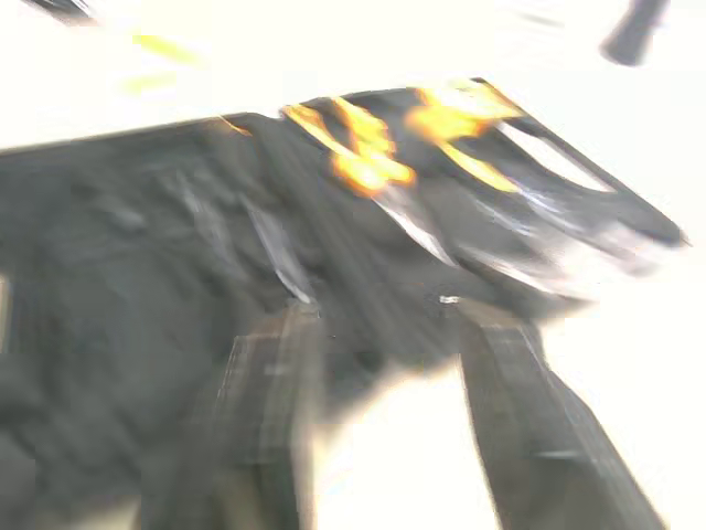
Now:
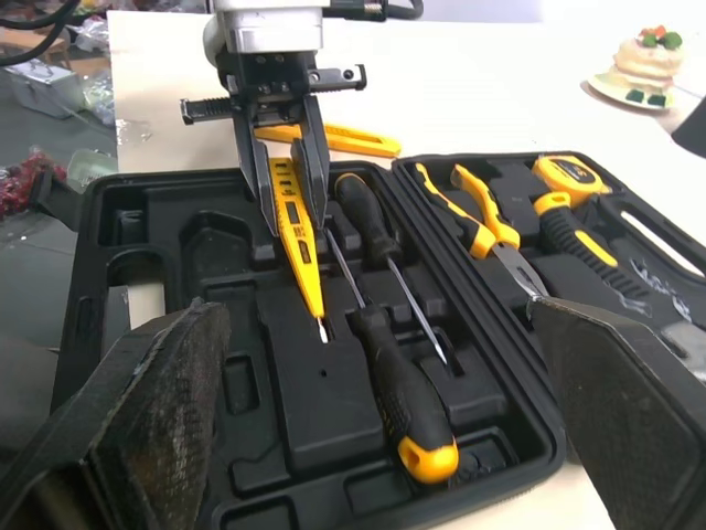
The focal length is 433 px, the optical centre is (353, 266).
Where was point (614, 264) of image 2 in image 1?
[508, 191]
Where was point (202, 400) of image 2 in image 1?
on the gripper
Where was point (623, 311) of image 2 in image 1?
[509, 237]
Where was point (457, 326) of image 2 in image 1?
[333, 273]
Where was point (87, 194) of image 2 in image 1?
out of view
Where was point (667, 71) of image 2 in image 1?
out of view
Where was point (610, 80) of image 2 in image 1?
out of view
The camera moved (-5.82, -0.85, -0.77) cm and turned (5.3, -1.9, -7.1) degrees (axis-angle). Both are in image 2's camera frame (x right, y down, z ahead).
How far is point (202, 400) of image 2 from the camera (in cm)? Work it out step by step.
Same point in image 1: it moves with the camera, so can't triangulate
Estimated depth: about 8.1 cm
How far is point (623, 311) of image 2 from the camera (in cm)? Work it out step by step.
Same point in image 1: (509, 237)
Lens distortion: small
With the camera's turn undone = (509, 237) rotated by (-5.3, 1.9, 7.1) degrees = (525, 298)
Shift in x = 525 - 623 = -98 px
Pixels from centre = 525 - 353 = 172 px
Depth = (focal length * move right - pixels from centre * move ahead) / shift = (433 * (-5.82) - 172 * (-0.77)) / (-98) = (-2520.06 - (-132.44)) / (-98) = -2387.62 / (-98) = 24.4 cm
